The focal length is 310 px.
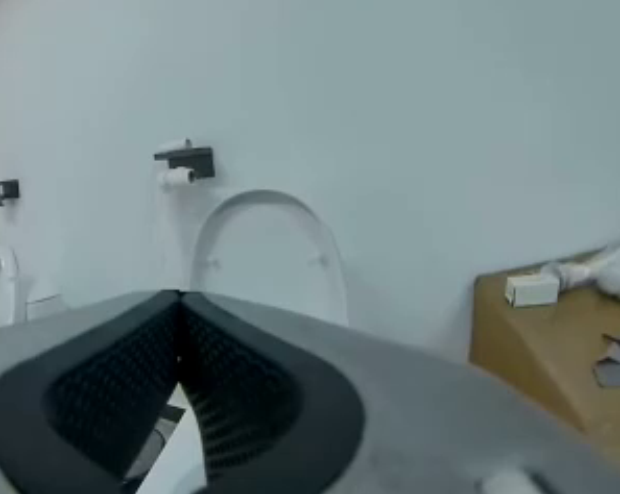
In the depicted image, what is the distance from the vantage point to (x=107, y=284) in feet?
3.747

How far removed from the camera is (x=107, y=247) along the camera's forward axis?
109.0 cm

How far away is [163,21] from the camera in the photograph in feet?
2.640

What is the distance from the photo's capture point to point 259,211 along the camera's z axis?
76.7 cm

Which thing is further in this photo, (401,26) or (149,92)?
(149,92)

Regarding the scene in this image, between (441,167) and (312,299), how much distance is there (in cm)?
47.6

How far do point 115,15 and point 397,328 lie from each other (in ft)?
4.774

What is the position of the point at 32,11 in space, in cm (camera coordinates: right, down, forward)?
(-127.6, -108.4, 81.5)

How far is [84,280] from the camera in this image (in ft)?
3.803

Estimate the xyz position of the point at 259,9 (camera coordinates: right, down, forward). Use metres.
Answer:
(-0.102, -0.701, 0.776)

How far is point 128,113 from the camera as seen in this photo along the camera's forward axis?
92.1 centimetres

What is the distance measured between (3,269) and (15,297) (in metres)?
0.139

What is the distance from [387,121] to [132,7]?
983 millimetres

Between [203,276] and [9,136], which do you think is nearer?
[203,276]

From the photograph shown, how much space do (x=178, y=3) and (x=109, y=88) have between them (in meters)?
0.425

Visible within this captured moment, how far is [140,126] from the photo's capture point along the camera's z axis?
3.047ft

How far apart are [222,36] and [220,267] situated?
27.67 inches

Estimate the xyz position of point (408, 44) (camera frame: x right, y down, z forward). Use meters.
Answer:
(0.304, -0.512, 0.779)

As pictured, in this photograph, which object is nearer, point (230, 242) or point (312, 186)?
point (230, 242)

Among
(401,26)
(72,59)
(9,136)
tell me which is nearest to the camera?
(401,26)

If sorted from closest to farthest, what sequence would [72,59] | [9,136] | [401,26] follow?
[401,26] → [72,59] → [9,136]

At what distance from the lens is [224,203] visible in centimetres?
75.2

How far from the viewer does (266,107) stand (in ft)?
2.846
